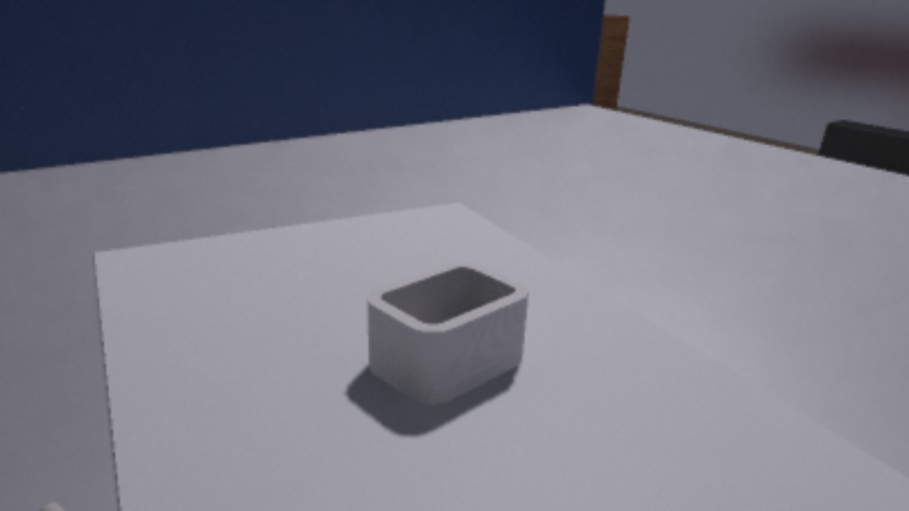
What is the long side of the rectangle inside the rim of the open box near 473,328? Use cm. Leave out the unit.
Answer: 6.0
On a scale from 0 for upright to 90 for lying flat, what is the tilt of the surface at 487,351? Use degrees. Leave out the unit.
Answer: 0
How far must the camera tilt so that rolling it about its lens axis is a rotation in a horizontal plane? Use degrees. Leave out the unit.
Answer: 68
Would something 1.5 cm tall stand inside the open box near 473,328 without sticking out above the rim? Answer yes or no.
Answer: yes
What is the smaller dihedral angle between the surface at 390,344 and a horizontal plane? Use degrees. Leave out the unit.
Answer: 90
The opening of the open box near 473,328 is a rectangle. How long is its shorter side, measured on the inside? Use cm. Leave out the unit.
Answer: 4.1
